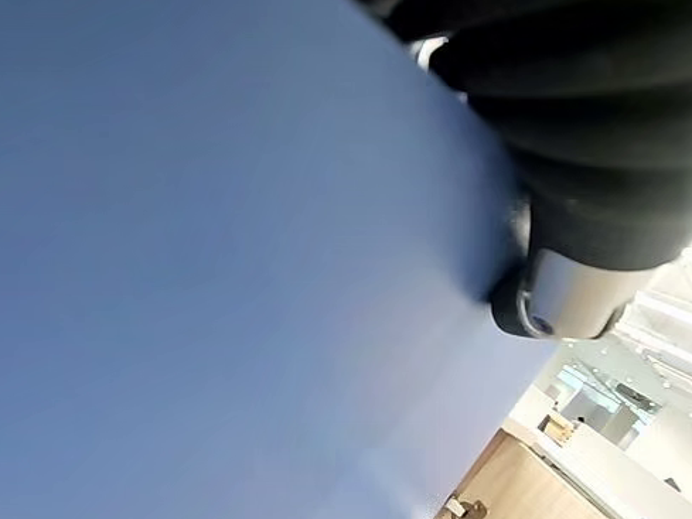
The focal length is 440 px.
1. Which is nearer in depth, point (505, 348) or point (285, 420)?
Point (285, 420)
2. Say whether point (419, 96) is located less than 3.5 centimeters from the camera that shot this.
No
3. Camera-to-point (446, 225) range?
9.7 centimeters
4. Is point (425, 299) farther from the camera than point (266, 194)?
Yes
5. What's the distance from my viewpoint to point (157, 306)?
6.6 centimeters
6. Any idea how far point (446, 225) is from point (157, 306)?
6.1 centimeters
